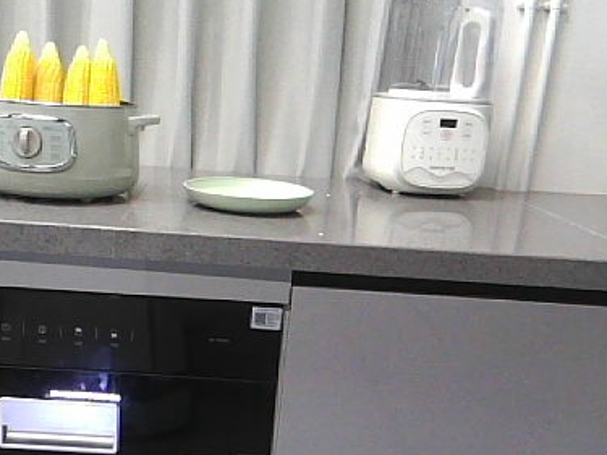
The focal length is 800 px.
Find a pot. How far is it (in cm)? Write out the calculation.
Pixel: (34, 148)
Edge pixels: (50, 196), (57, 104)
Span in pixels = √((57 − 50)² + (196 − 104)²) = 92 px
Real span ≈ 12.3 cm
Depth = focal length × real span ÷ span in pixels = 800 × 12.3 ÷ 92 = 107.0 cm
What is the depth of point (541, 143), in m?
1.604
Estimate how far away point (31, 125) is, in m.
1.069
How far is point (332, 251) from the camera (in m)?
1.010
